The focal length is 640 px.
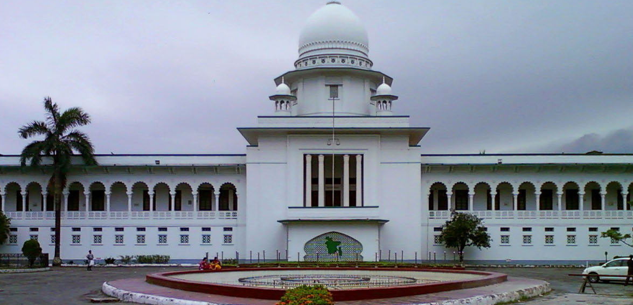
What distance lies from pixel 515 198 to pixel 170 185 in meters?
21.7

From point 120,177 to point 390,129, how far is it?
57.0 ft

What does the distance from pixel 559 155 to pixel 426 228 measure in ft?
32.2

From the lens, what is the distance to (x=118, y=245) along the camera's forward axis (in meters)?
39.3

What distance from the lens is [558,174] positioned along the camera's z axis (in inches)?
1557

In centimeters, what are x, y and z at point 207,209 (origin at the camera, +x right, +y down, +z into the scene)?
(-713, 374, 4192)

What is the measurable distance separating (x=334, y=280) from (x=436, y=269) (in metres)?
6.68

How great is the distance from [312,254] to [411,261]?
5.81 metres

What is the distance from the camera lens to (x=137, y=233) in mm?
39393

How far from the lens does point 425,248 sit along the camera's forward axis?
38477 mm

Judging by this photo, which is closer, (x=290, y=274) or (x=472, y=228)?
(x=290, y=274)

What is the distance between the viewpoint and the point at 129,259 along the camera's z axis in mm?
38325

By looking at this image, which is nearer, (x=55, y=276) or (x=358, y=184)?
(x=55, y=276)

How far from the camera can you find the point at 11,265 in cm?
3678

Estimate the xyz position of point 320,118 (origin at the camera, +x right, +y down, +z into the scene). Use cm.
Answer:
(23, -206, 3796)

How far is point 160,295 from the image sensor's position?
51.6ft

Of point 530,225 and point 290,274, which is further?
point 530,225

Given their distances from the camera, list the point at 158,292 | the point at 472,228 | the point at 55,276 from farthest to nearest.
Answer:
the point at 472,228, the point at 55,276, the point at 158,292

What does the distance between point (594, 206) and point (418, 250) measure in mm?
13046

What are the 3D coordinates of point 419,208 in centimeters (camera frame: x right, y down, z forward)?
(607, 332, 3713)

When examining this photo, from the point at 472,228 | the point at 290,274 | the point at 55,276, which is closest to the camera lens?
the point at 290,274

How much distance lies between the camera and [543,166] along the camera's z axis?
1542 inches

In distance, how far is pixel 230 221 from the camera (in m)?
39.2
